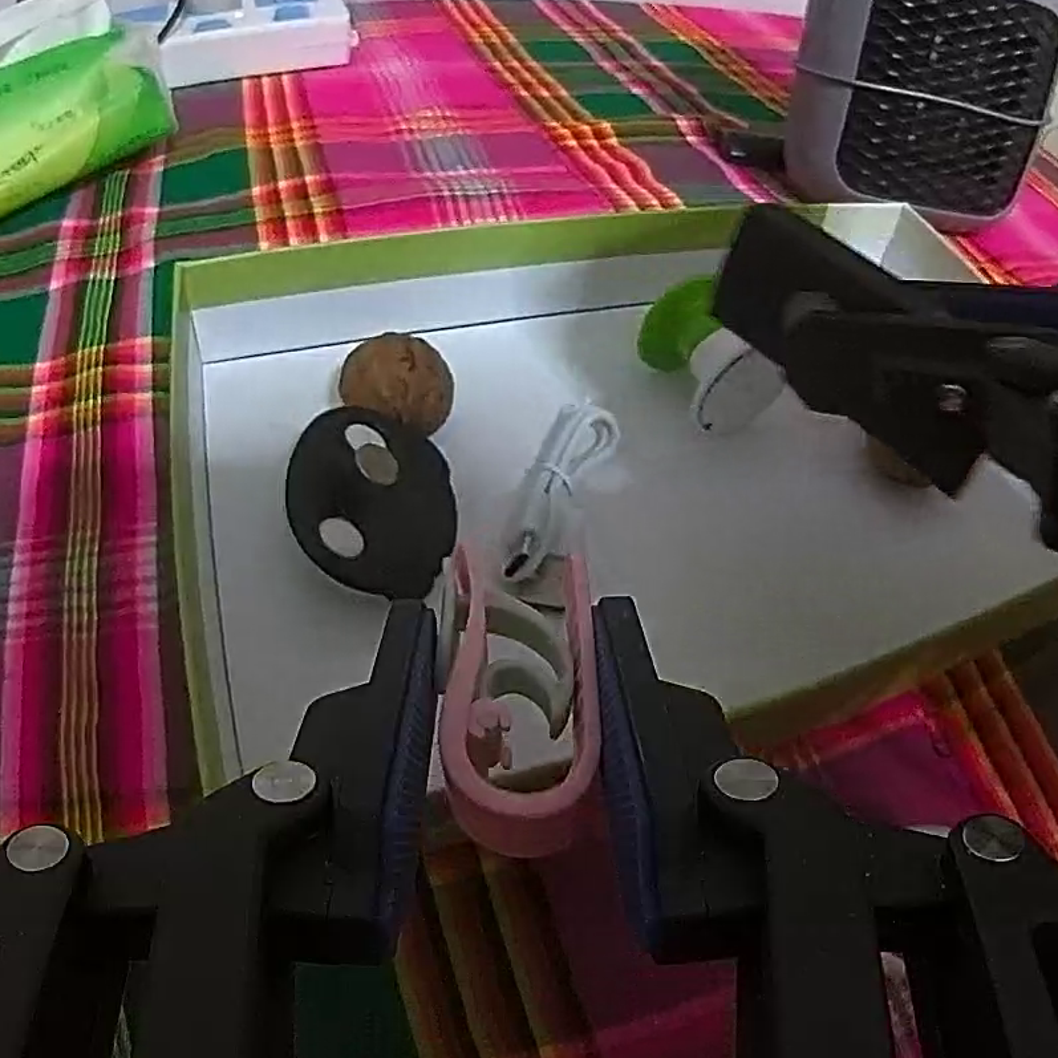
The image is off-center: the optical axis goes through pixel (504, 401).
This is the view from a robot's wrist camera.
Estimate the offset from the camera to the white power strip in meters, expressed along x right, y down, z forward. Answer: (-0.122, -0.185, 0.359)
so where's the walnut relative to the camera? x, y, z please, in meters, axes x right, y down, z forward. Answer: (-0.026, -0.009, 0.194)
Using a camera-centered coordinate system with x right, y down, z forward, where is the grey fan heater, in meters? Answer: (0.160, -0.135, 0.260)
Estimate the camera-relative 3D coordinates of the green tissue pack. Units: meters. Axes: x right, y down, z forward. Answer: (-0.190, -0.105, 0.255)
